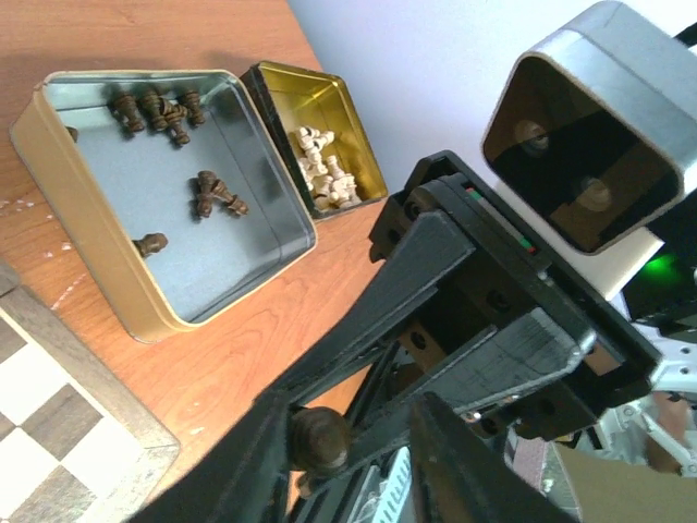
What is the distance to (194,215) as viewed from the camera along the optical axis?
0.376 meters

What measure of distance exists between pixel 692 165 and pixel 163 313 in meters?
0.270

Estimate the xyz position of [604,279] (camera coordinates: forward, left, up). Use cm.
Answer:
(13.1, -8.1, -0.5)

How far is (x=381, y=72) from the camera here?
0.669 m

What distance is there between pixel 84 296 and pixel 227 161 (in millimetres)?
194

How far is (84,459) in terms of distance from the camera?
0.238 m

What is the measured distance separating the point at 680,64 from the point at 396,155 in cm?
65.8

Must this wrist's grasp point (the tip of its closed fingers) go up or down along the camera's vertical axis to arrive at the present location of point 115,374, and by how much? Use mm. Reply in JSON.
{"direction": "down", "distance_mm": 41}

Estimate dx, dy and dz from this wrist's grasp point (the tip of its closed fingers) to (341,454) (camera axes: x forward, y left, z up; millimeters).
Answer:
(9, 2, -12)

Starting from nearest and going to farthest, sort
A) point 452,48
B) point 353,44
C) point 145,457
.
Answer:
point 145,457 → point 452,48 → point 353,44

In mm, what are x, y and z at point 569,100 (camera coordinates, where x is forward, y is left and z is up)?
(84, -44, 32)

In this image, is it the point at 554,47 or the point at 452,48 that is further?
the point at 452,48

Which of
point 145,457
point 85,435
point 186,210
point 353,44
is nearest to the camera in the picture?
point 85,435

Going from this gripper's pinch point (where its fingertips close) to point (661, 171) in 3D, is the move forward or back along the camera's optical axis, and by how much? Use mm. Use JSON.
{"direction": "back", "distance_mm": 17}

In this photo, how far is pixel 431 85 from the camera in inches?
25.51

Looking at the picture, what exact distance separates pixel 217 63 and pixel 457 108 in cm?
36.5

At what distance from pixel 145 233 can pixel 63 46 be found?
15.6 centimetres

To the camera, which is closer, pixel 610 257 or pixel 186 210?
pixel 610 257

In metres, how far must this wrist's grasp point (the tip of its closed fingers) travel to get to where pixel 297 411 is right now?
0.020

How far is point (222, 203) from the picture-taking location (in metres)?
0.404

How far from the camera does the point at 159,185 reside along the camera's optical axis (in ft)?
1.169

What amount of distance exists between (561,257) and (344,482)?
1.228ft

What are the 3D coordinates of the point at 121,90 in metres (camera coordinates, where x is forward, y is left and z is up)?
(0.321, 0.170, 0.131)

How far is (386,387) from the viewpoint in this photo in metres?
0.509

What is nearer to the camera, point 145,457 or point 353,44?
point 145,457

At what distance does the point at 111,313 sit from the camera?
29.7 centimetres

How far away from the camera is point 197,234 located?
37.2 cm
